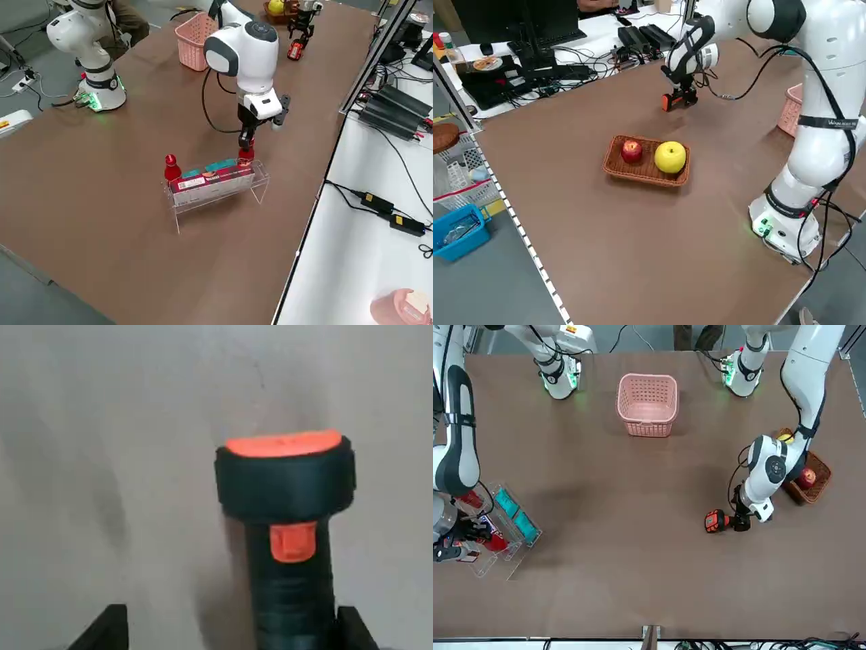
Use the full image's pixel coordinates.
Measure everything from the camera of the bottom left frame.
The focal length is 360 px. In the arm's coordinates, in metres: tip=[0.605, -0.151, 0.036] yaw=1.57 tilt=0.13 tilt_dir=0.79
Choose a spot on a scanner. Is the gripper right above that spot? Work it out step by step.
Scanner: pixel (284, 486)
Where the gripper would land: (232, 576)
Gap right in the picture ≈ 0.015 m
Gap up in the picture ≈ 0.062 m
Picture right, in the arm's axes = (cos(yaw), sin(yaw)) = (cos(1.57), sin(1.57)) = (0.001, 1.000)
Picture up, in the arm's axes = (-sin(yaw), cos(yaw)) = (-1.000, 0.001)
Move = gap right * picture right + gap up * picture up = 0.015 * (0.001, 1.000) + 0.062 * (-1.000, 0.001) = (-0.062, 0.015) m
Target = tip + move = (0.605, -0.151) + (-0.062, 0.015) = (0.543, -0.136) m
Length of the move = sqrt((-0.062)^2 + 0.015^2) = 0.064 m
Lined up (within 0.02 m)? 0.064 >= 0.02, so no
